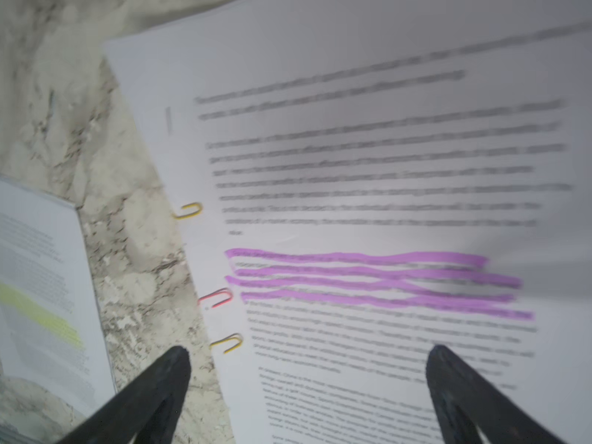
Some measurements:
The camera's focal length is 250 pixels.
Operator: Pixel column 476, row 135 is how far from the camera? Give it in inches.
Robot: Pixel column 476, row 135 sits about 3.4 inches away.
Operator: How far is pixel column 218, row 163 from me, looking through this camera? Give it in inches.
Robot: Looks like 5.1 inches.
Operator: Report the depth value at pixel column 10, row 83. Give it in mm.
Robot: 165 millimetres from the camera.
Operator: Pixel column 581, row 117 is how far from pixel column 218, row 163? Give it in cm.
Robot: Just about 14.0 centimetres.
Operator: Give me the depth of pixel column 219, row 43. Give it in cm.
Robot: 10.8 centimetres.
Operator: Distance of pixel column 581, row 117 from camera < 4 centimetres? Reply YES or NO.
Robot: NO.
